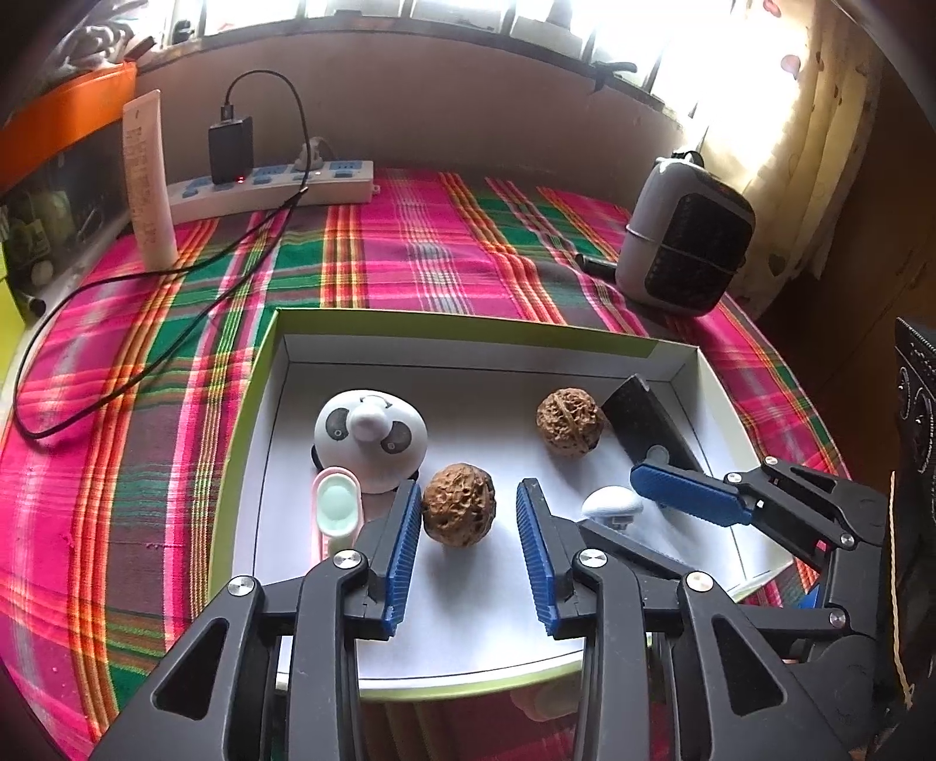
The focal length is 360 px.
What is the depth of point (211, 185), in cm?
24.9
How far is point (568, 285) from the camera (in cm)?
26.9
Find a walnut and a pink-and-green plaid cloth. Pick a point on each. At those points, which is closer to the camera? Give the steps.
Walnut: at (460, 503), depth ≈ 11.6 cm
Pink-and-green plaid cloth: at (489, 254), depth ≈ 26.9 cm
Depths: 11.6 < 26.9
Answer: walnut
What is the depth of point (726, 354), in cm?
27.6
